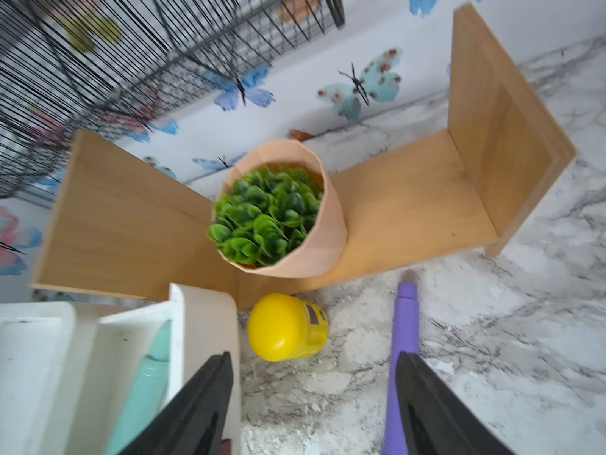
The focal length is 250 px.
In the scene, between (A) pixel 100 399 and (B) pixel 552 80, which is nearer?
(A) pixel 100 399

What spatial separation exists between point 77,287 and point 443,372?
0.392m

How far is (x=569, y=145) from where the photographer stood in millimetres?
144

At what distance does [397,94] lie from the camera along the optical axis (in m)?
0.457

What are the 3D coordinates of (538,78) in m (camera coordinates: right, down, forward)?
(0.352, -0.208, 0.374)

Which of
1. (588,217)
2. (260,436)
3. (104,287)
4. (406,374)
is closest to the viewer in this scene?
(406,374)

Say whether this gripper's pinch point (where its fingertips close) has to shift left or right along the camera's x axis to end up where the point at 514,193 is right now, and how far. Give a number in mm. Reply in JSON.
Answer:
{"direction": "right", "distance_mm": 170}

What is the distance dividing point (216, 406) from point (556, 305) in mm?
377

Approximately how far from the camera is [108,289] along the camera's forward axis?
0.766 feet

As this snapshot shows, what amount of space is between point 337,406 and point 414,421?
313 millimetres

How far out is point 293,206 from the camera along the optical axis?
255 millimetres

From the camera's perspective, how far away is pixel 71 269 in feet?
0.698

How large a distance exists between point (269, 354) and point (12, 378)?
10.06 inches

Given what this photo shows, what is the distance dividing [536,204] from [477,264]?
15.8 cm

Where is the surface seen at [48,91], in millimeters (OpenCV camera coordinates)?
(-407, -202, 409)

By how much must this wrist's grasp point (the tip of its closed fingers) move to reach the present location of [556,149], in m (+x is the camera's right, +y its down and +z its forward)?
(0.146, -0.092, 0.050)

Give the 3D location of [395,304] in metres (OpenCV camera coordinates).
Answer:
(0.122, 0.094, 0.334)

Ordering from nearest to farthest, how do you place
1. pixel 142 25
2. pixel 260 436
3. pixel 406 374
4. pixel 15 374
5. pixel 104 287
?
pixel 406 374 → pixel 104 287 → pixel 15 374 → pixel 142 25 → pixel 260 436

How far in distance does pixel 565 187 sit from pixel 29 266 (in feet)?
3.470

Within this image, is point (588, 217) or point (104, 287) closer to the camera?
point (104, 287)

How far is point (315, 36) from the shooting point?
14.71 inches

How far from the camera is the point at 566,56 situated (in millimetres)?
367

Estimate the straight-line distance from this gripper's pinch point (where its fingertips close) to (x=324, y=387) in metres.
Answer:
0.316

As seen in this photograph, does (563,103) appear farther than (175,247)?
Yes

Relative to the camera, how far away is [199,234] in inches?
13.99

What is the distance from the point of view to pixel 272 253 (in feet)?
0.797

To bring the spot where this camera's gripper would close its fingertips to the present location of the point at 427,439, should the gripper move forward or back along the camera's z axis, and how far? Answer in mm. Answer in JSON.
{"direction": "back", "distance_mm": 17}
